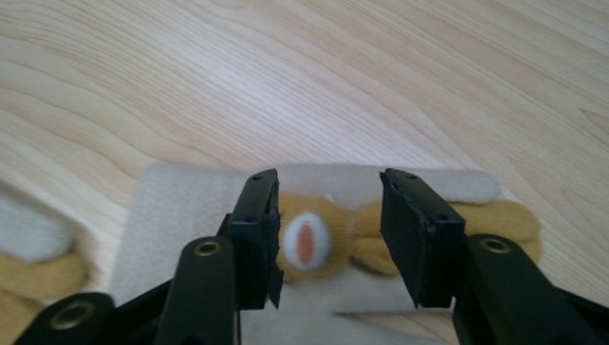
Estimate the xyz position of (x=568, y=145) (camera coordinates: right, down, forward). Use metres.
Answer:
(0.154, -0.015, 0.180)

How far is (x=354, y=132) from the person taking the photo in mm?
182

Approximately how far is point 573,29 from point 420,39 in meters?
0.100

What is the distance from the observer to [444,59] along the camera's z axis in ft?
0.641

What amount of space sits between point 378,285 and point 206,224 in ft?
0.306

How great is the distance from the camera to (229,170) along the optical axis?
0.572 ft

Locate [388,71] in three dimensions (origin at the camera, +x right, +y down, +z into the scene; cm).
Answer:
(5.2, -6.3, 19.3)

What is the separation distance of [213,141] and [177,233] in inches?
2.12

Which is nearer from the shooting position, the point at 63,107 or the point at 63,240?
the point at 63,240

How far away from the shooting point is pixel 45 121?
179mm

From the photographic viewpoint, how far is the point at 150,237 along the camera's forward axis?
0.163m

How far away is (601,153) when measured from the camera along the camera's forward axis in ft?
0.587

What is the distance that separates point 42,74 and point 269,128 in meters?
0.142

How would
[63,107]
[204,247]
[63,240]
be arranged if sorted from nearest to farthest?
[204,247] → [63,240] → [63,107]

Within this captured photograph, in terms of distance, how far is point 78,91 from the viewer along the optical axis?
0.185 metres

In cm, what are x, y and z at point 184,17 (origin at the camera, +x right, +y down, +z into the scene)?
(-7.7, -10.0, 20.1)

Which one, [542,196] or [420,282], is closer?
[420,282]

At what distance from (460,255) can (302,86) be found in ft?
0.471

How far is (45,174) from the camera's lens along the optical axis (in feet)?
0.558

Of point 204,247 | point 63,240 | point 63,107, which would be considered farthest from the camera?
point 63,107

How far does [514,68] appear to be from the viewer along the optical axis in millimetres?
194

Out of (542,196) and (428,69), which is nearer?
(542,196)
